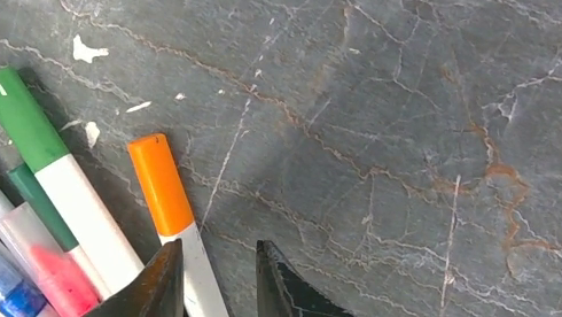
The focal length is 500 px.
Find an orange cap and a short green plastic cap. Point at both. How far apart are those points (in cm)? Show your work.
Orange cap: at (151, 157), depth ~ 14.9 cm
Short green plastic cap: at (14, 106), depth ~ 13.9 cm
Difference in the image plane ~ 4.0 cm
Depth difference = 14.9 - 13.9 = 1.0 cm
Distance = sqrt(difference in the image plane**2 + depth difference**2) = sqrt(4.0**2 + 1.0**2) = 4.1 cm
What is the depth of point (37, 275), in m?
0.15
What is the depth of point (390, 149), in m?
0.15
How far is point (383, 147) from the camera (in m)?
0.15
